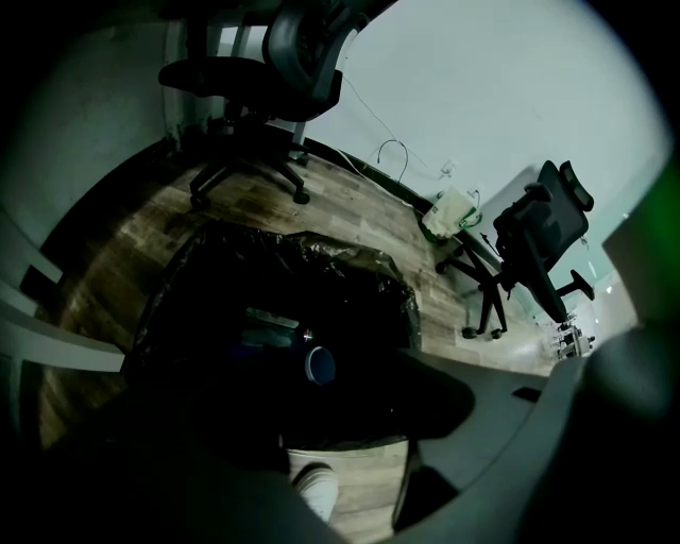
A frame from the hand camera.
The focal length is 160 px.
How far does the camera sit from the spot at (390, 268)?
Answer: Approximately 0.19 m
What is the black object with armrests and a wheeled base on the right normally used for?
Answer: Sitting on
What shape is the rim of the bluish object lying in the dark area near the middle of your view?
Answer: Its rim is round.
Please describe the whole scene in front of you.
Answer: You are looking down in a dim room with a wood-plank floor and pale walls. A large opening lined with black plastic is in the middle, with a few items inside it, and black wheeled office chairs stand beyond it. A pale shoe is visible on the floor near the bottom.
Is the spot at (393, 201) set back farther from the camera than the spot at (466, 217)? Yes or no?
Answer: Yes
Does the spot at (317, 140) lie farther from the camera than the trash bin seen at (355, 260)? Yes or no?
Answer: Yes
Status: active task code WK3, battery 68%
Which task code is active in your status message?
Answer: WK3
